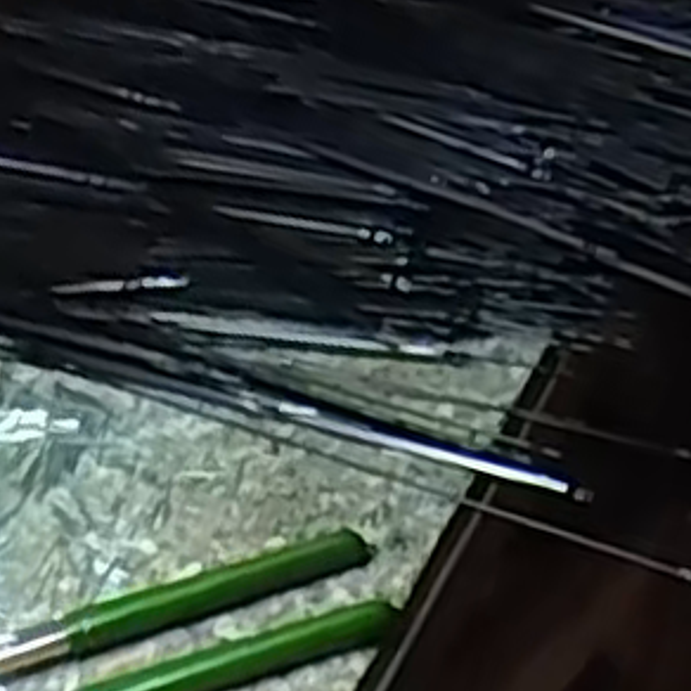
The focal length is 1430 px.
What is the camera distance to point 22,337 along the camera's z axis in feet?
1.888

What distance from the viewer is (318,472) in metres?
0.515

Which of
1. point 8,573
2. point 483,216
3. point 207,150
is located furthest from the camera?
point 207,150

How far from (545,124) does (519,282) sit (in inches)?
2.42

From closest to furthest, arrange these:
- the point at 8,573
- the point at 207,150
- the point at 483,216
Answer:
the point at 8,573 → the point at 483,216 → the point at 207,150

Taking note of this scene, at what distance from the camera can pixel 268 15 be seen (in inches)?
24.16

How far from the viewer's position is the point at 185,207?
58.7cm

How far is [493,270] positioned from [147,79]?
0.590ft

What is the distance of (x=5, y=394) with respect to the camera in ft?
1.840

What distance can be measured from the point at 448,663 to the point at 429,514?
32.2 cm

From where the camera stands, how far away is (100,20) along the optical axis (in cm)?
63.9

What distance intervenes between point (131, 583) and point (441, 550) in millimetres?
105

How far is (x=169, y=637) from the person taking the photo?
0.462 m

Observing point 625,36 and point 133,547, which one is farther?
point 625,36

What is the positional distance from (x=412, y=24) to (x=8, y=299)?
0.202 metres

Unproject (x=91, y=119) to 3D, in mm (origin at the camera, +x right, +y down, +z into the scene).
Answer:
(-112, -100, 625)

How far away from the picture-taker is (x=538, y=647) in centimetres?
81.6

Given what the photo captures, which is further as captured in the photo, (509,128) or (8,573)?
(509,128)

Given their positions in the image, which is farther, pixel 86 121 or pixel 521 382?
pixel 86 121

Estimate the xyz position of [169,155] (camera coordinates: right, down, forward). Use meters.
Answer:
(-0.075, -0.081, 0.606)

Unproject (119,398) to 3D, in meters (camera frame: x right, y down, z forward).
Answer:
(-0.088, 0.021, 0.555)

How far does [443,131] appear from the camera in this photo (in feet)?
1.824

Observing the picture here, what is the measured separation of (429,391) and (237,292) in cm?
9.3
